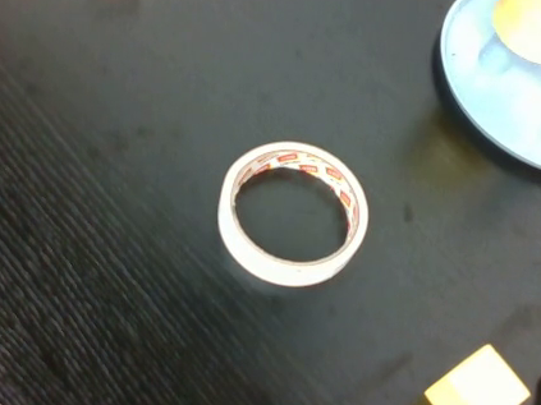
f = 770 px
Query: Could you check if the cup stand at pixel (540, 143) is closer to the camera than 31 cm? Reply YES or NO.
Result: NO
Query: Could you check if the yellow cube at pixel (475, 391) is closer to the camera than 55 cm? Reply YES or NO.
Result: YES
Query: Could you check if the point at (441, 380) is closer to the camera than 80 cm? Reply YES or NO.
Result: YES
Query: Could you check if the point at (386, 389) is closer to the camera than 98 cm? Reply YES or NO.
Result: YES
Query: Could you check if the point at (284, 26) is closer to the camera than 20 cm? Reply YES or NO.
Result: NO
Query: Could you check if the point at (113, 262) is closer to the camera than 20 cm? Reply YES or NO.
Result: NO
